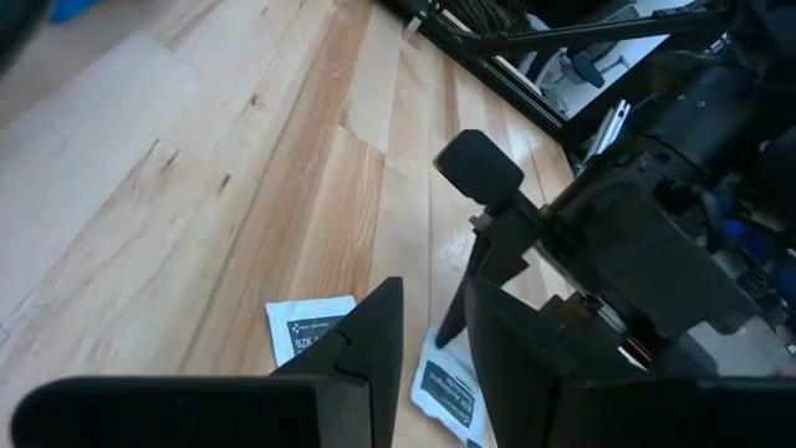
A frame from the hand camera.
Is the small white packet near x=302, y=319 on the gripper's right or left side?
Easy: left.

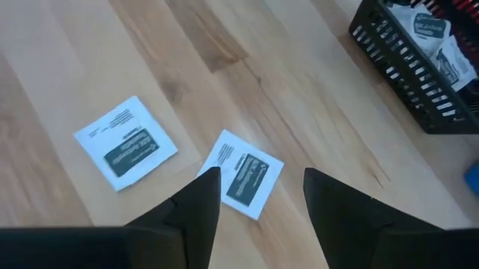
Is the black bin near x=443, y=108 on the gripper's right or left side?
Easy: right.

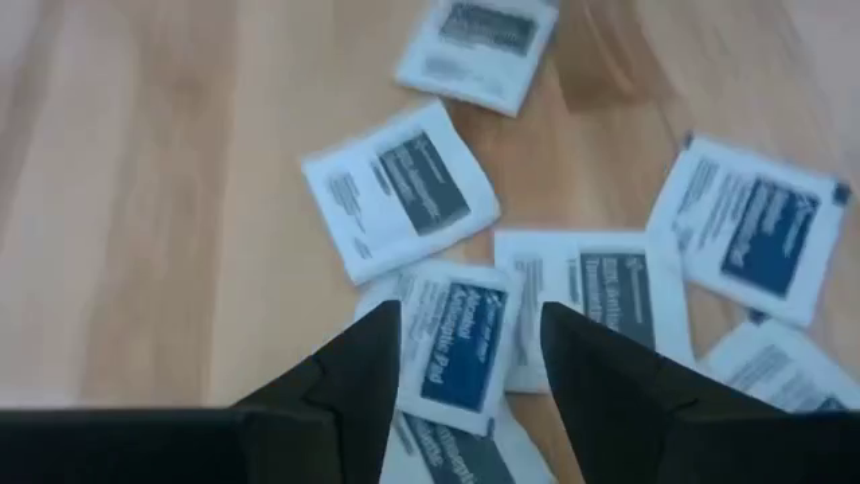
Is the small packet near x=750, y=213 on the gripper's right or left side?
Easy: right.

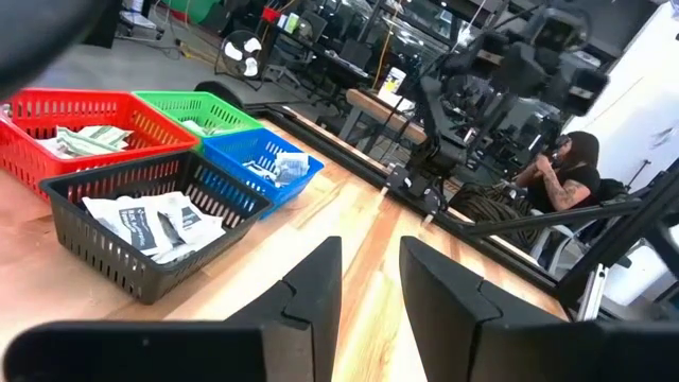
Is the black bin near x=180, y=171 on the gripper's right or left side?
Easy: left.

